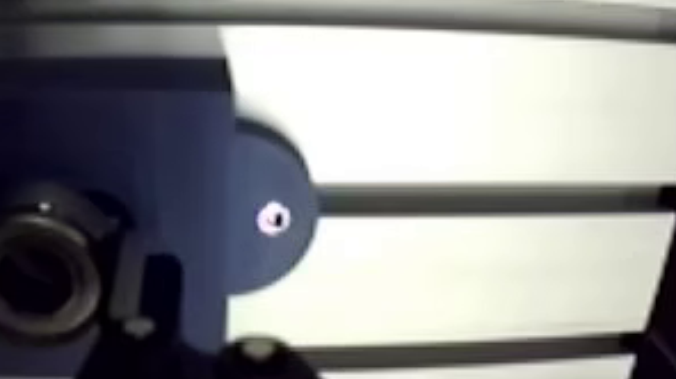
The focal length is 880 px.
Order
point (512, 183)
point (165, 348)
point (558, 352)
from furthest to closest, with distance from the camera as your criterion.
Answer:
point (558, 352) > point (512, 183) > point (165, 348)

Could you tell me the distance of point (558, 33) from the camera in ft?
0.715

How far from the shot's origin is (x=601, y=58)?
22.0cm

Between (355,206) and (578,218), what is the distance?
65 millimetres

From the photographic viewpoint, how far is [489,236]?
23.7 centimetres

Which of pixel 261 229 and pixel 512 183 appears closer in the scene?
pixel 261 229

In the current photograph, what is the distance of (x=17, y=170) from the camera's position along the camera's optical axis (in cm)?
17.9

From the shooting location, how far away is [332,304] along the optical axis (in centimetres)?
23.7

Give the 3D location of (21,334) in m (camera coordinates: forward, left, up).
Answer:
(0.166, 0.063, -0.029)

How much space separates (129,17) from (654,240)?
16.1 cm

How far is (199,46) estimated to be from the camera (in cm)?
20.0

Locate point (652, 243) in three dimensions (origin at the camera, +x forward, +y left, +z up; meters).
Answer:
(0.248, -0.094, -0.016)

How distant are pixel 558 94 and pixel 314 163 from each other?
66 millimetres

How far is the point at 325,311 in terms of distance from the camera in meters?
0.238

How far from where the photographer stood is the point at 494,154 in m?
0.226

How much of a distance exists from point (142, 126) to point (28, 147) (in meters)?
0.025

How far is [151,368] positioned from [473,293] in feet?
0.459

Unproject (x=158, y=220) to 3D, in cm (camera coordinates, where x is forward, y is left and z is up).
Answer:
(18.9, 3.9, -0.7)

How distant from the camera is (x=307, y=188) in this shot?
20.9 cm

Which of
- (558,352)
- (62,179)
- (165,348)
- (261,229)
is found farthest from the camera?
(558,352)

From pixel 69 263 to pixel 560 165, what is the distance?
13.2 centimetres

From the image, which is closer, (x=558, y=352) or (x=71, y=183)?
(x=71, y=183)

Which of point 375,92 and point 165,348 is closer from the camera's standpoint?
point 165,348
